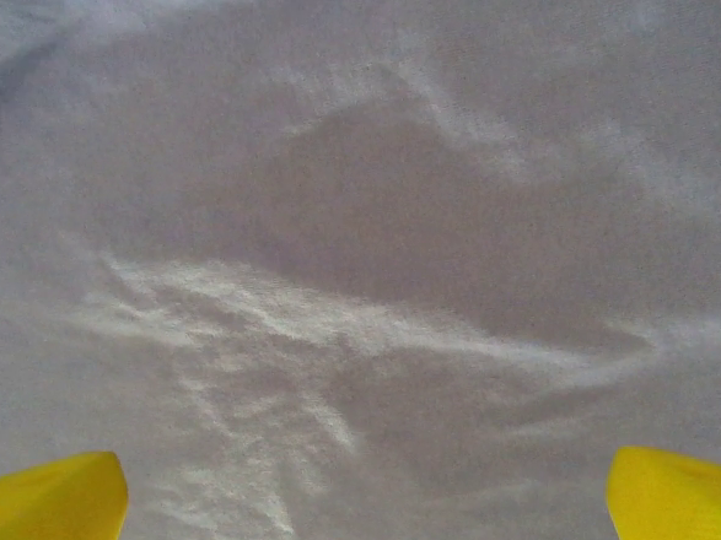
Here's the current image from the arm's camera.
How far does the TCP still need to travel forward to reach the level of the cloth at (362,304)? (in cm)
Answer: about 5.2 cm
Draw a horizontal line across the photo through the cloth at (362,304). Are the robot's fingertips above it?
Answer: no
